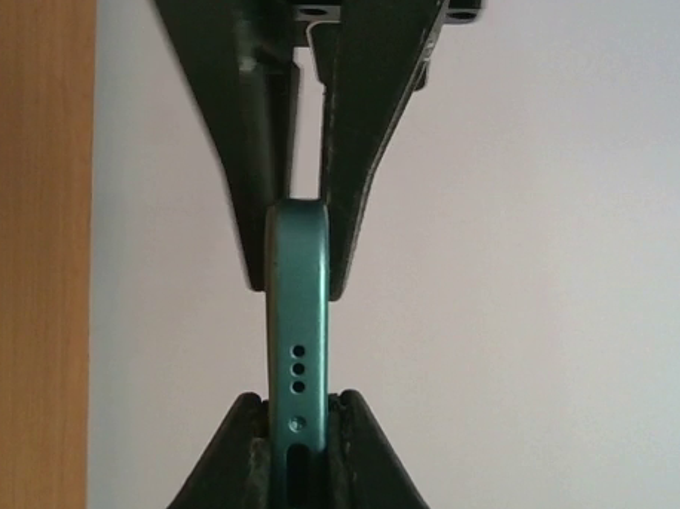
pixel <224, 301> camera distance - 0.532 meters.
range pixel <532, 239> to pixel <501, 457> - 0.186 meters.
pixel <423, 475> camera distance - 0.510 meters.
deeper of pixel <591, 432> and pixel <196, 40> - Pixel <591, 432>.
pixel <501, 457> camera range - 0.509 meters.
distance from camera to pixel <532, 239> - 0.525 meters.
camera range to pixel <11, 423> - 0.384 meters.
